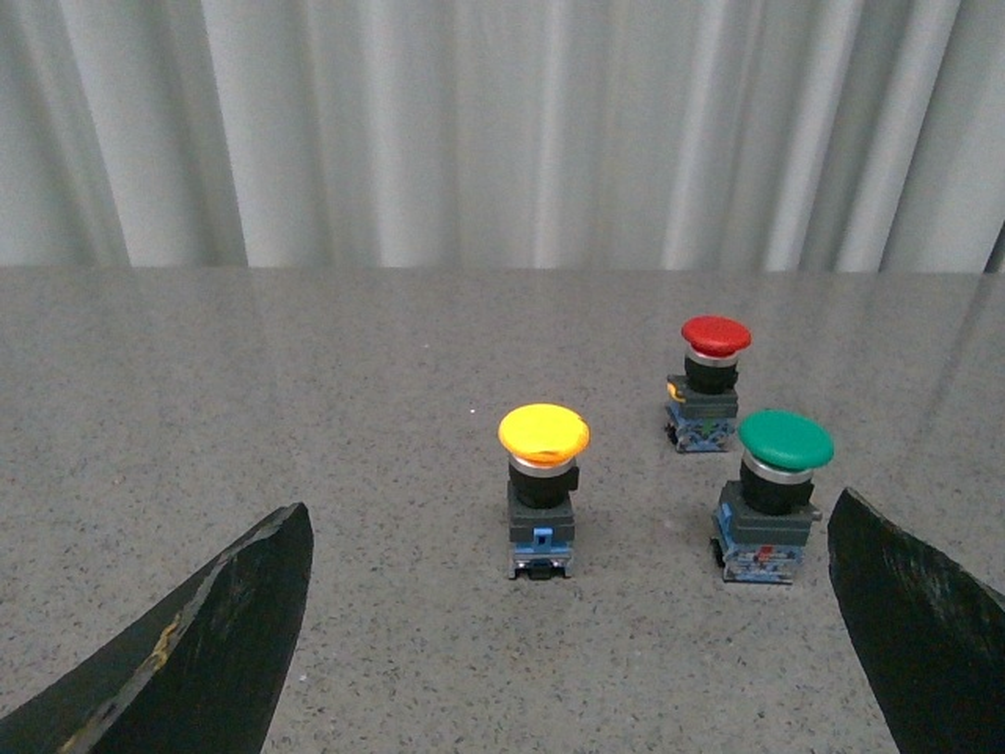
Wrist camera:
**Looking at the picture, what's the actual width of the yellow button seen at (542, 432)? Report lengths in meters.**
Approximately 0.039 m.

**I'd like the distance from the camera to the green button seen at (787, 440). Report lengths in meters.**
Somewhere near 0.252 m.

